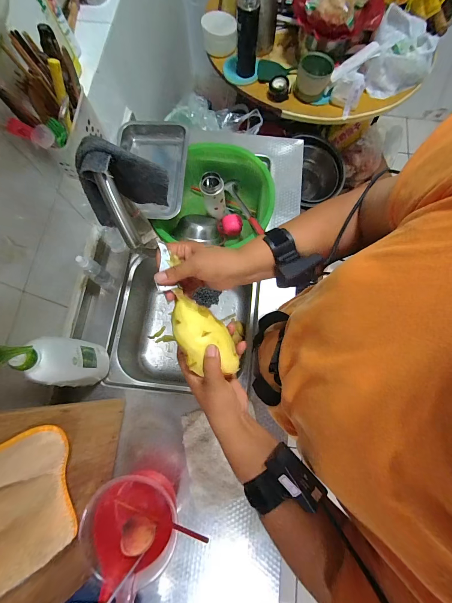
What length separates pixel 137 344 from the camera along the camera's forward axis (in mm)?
802

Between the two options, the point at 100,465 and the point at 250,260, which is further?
the point at 100,465

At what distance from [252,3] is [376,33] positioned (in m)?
0.358

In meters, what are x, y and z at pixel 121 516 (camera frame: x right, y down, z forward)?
(-0.203, 0.420, 0.535)

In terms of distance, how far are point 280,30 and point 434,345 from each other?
113.2 centimetres

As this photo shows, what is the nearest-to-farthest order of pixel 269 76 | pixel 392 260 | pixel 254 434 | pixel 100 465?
pixel 392 260 → pixel 254 434 → pixel 100 465 → pixel 269 76

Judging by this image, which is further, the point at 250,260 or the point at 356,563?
the point at 250,260

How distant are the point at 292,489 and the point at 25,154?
651mm

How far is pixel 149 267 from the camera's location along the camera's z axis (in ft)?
2.826

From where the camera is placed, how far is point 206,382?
1.057ft

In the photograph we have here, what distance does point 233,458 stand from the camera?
0.332m

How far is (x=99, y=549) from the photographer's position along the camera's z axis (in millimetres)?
490

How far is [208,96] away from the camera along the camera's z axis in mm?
1382

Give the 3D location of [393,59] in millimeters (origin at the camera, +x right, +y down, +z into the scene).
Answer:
(479, -687, 743)

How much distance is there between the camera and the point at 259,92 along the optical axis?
848mm

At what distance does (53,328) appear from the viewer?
0.612 metres

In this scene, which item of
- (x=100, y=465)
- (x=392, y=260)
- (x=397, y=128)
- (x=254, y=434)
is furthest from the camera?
(x=397, y=128)

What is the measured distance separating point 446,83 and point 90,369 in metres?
1.970

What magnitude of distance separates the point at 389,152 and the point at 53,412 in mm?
1713

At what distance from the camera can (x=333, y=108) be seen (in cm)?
81.9

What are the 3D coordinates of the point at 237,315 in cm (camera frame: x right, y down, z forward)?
(3.9, 4.5, 87.5)

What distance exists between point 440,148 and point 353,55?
2.563ft

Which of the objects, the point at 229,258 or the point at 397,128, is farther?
the point at 397,128
